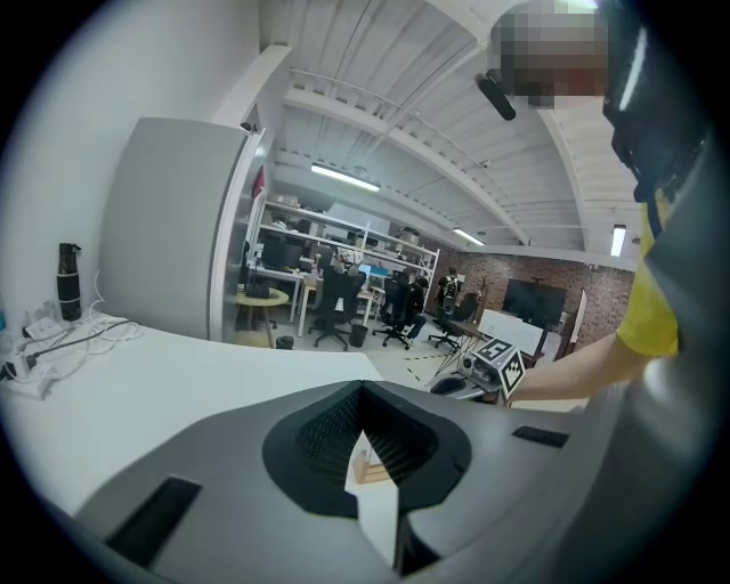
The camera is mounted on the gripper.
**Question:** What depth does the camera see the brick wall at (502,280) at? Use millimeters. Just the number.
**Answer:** 3823

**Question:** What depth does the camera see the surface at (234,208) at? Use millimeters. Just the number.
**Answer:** 470

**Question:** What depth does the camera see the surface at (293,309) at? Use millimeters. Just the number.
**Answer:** 2584

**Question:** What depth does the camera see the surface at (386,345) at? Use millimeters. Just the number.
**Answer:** 2606

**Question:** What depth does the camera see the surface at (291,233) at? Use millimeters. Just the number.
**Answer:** 2852

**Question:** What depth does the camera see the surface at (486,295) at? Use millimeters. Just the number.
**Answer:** 4153

